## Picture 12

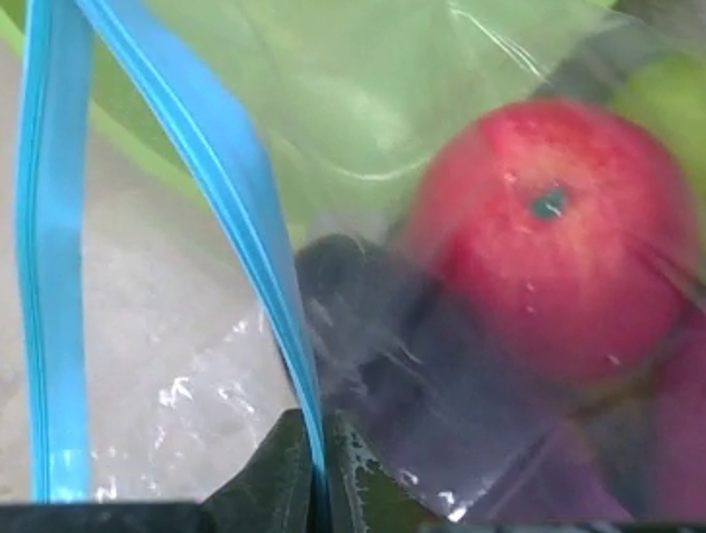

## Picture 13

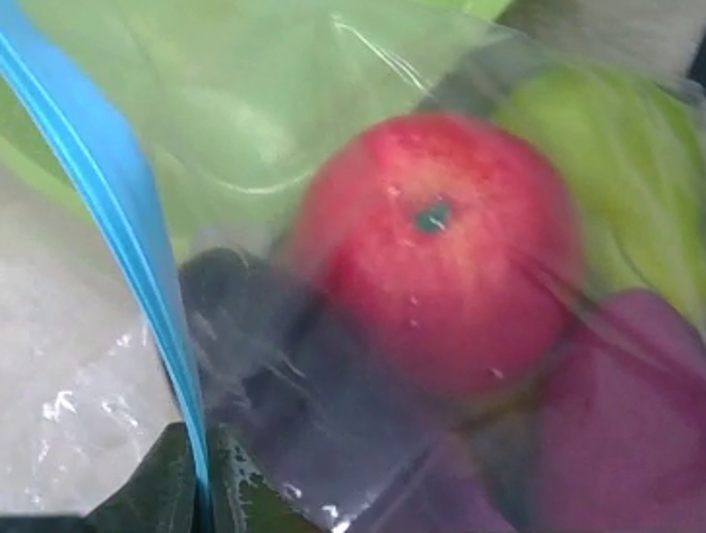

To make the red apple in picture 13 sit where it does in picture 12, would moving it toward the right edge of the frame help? yes
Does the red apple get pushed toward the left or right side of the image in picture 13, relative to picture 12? left
